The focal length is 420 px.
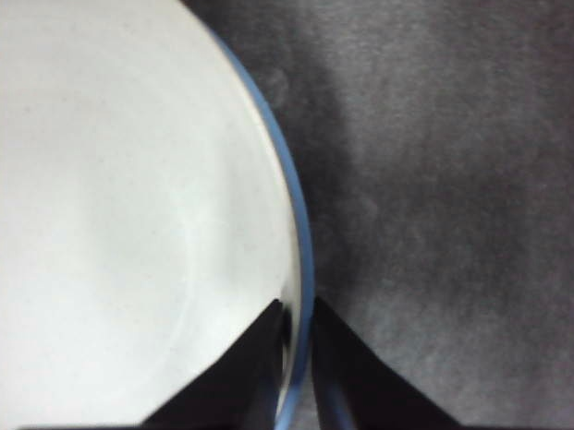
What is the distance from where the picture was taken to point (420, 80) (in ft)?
0.424

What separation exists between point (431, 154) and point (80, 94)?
0.122 meters

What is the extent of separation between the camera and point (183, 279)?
14.7 cm

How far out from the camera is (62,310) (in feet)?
0.525

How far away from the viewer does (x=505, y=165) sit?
12.3 cm

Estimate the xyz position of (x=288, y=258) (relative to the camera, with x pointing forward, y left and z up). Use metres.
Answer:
(0.125, -0.001, -0.013)

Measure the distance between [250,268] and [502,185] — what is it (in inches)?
3.19

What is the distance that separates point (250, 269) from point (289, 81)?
0.212 ft

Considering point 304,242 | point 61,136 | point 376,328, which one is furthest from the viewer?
point 61,136

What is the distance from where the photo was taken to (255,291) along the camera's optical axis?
134 mm

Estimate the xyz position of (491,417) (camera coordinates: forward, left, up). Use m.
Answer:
(0.126, -0.062, -0.061)

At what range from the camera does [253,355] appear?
0.291 ft

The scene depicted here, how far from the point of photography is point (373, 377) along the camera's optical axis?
79 mm

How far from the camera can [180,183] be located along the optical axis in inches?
5.67

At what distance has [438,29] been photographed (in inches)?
5.01

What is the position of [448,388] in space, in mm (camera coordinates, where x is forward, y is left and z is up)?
(129, -50, -54)

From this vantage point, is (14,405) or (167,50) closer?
(167,50)

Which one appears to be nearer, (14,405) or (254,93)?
(254,93)

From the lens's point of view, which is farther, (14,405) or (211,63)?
(14,405)

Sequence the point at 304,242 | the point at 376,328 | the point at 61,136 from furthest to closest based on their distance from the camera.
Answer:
the point at 61,136 → the point at 376,328 → the point at 304,242

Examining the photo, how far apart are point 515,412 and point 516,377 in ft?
0.035

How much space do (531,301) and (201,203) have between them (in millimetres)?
107
